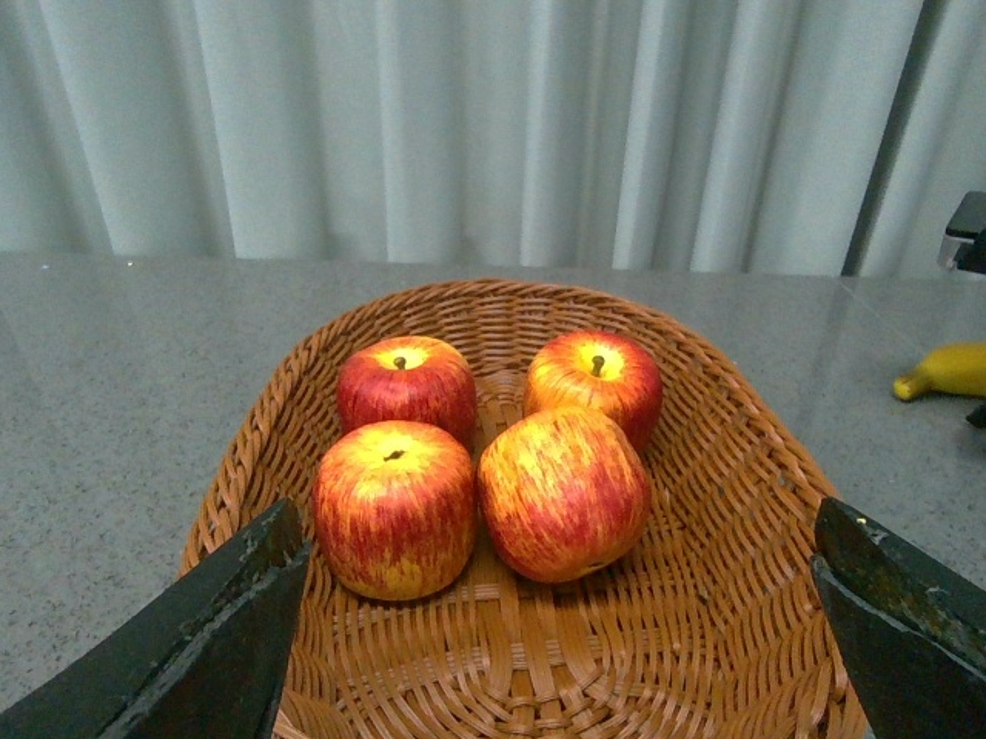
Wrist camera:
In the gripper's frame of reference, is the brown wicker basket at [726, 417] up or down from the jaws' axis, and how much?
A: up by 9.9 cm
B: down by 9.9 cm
B
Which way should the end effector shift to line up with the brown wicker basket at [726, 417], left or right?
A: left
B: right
B
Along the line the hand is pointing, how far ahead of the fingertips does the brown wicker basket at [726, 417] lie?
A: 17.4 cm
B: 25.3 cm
A
